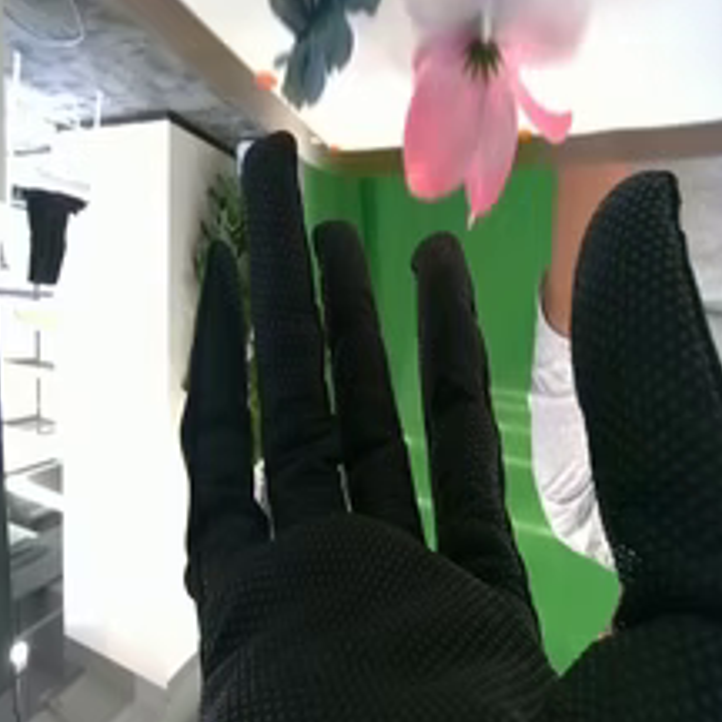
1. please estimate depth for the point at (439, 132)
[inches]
6.2 in
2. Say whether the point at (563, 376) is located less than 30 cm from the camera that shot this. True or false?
False
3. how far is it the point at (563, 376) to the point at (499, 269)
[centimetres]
57.7 cm
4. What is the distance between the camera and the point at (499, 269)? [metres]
1.137 m
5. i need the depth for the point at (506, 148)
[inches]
6.1 in
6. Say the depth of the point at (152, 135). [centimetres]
197.5 cm
